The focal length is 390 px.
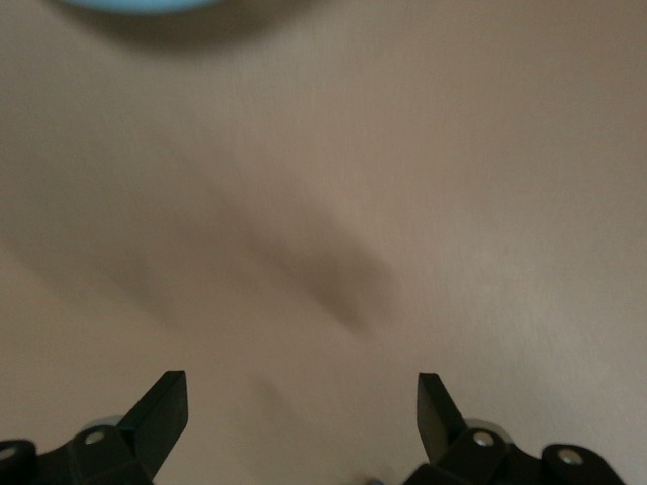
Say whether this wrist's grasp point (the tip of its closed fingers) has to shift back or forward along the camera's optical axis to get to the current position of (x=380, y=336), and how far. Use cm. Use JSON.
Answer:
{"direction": "forward", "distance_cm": 3.2}

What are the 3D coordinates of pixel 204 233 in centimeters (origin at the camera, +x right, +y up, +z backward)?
(-5.9, 0.6, -18.9)

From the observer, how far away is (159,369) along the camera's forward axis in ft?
0.665

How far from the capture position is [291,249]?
0.620 feet

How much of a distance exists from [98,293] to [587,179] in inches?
9.52

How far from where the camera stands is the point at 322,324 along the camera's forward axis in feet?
0.642

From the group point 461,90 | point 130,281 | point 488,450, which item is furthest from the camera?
point 130,281

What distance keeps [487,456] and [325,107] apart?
0.479 feet

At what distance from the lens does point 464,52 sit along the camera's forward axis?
0.559 ft

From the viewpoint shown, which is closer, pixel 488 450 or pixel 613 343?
pixel 488 450

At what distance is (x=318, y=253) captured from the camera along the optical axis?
18.9cm

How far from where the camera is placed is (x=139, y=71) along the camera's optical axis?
175 millimetres

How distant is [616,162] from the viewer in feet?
0.578

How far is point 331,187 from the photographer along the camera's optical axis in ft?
0.601

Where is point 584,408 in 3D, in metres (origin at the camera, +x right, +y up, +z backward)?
(0.133, -0.083, -0.199)

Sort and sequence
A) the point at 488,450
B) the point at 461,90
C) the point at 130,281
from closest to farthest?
the point at 488,450 → the point at 461,90 → the point at 130,281

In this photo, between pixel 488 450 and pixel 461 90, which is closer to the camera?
pixel 488 450

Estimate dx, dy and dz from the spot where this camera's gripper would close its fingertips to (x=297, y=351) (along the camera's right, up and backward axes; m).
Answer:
(-0.004, 0.009, -0.034)

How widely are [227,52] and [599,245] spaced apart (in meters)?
0.193

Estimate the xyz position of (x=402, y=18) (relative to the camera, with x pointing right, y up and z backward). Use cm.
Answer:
(3.3, 9.9, -16.9)

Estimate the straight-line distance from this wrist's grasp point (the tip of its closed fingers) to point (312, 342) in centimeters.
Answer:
3.6

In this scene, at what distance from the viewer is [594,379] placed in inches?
7.72

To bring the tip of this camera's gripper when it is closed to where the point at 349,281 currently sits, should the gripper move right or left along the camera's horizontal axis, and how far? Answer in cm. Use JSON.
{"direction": "right", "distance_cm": 2.1}

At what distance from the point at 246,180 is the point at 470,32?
0.390 feet

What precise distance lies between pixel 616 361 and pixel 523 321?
0.052 metres

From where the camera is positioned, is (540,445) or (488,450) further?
(540,445)

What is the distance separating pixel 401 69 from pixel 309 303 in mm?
116
